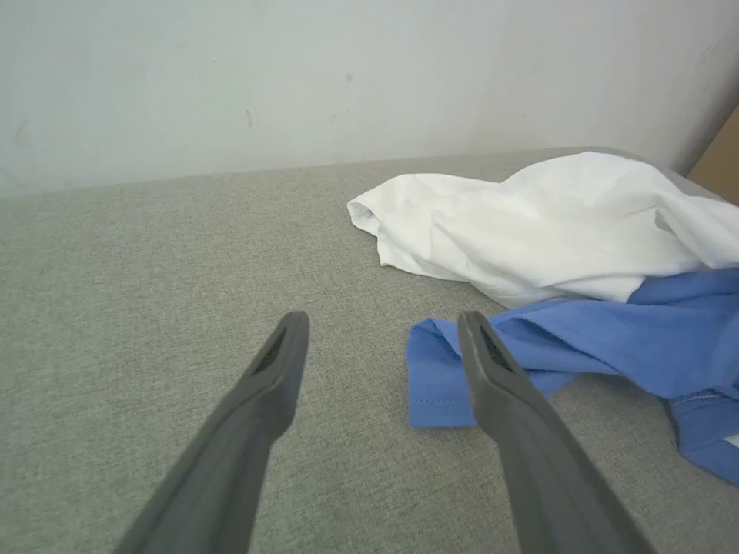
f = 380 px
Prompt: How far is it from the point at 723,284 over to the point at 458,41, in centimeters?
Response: roughly 45.3cm

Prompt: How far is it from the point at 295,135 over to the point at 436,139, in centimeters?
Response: roughly 21.9cm

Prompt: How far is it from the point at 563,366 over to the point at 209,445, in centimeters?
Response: roughly 14.5cm

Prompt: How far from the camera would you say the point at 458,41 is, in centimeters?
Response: roughly 48.8cm

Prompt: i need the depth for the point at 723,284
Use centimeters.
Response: roughly 16.8cm

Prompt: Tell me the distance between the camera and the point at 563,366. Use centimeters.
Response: roughly 15.9cm

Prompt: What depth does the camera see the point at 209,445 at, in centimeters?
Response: roughly 6.5cm

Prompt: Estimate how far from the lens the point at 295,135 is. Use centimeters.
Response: roughly 50.2cm

